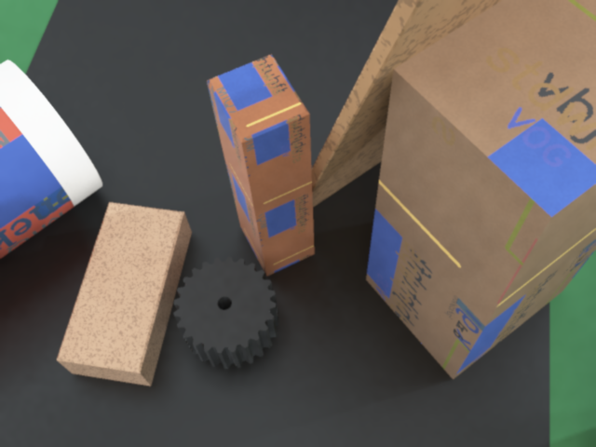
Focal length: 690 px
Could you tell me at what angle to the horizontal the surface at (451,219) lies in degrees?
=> About 90 deg
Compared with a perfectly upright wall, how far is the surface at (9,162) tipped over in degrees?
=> About 45 deg
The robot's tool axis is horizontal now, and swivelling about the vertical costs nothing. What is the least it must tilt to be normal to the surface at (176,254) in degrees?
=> About 2 deg
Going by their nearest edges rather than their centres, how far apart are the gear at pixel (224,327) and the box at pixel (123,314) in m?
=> About 0.006 meters
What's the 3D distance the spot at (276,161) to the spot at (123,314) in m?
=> About 0.094 meters
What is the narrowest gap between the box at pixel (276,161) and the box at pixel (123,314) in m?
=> About 0.022 meters
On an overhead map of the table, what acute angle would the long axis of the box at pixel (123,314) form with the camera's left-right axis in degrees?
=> About 81 deg
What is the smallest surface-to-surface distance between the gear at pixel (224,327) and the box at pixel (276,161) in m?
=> About 0.005 meters
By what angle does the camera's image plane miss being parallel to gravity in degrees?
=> About 62 deg
